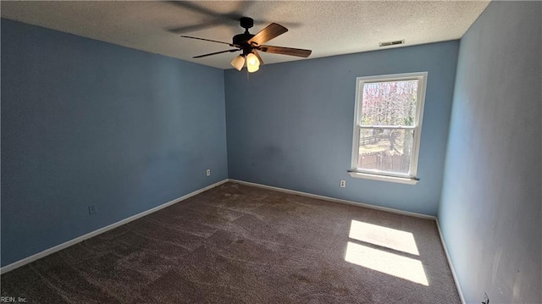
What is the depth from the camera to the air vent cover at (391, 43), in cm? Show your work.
Edges: (378, 45), (404, 41)
Actual span across the line of sight ≈ 33.4 cm
Span in pixels = sqrt((404 - 378)^2 + (45 - 41)^2) = 26 px
Focal length ≈ 230 px
Depth = focal length * actual span / span in pixels = 230 * 33.4 / 26 = 295.5 cm
